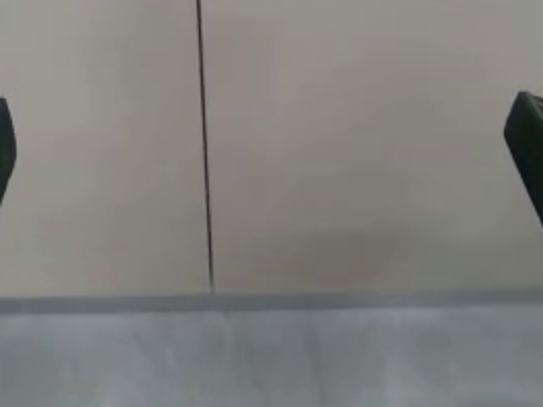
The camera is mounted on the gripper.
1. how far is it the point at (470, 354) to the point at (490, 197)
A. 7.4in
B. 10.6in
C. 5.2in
B.
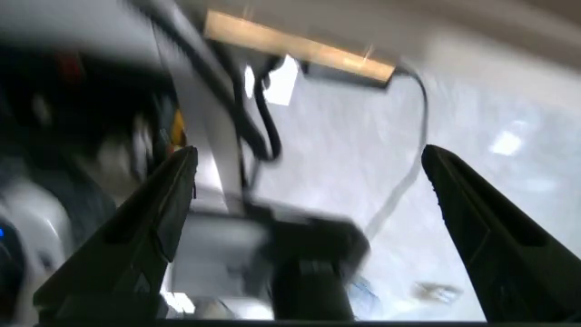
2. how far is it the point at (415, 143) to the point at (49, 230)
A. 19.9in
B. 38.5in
B.
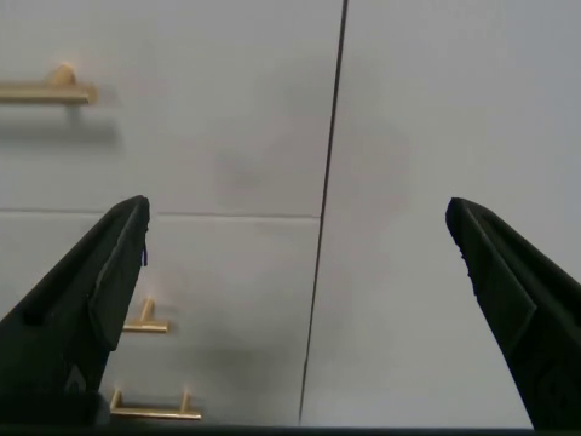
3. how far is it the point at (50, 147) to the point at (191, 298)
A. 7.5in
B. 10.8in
A.
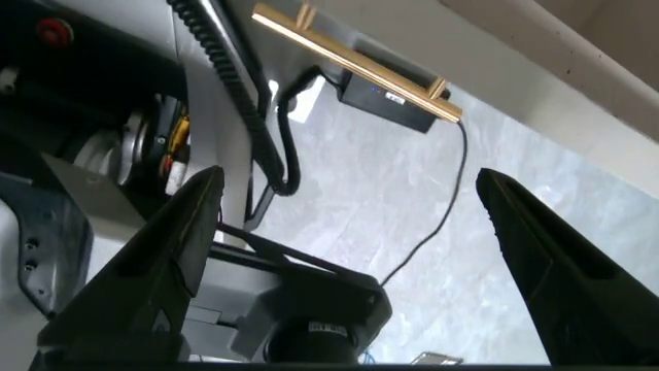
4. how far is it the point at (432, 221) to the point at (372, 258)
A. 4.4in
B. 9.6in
B.
